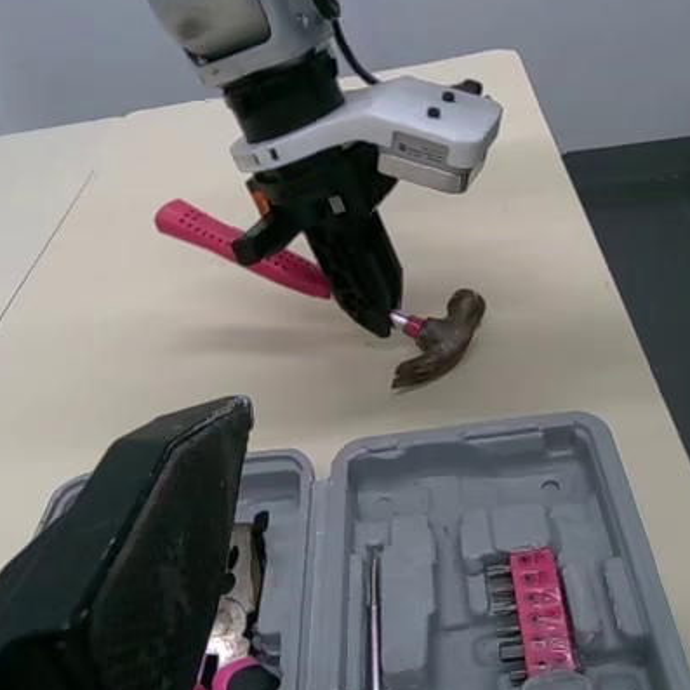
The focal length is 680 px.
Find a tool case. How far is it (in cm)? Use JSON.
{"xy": [459, 497], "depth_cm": 28.0}
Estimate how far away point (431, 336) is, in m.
0.343
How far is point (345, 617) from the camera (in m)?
0.241
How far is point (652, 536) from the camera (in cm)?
25.9
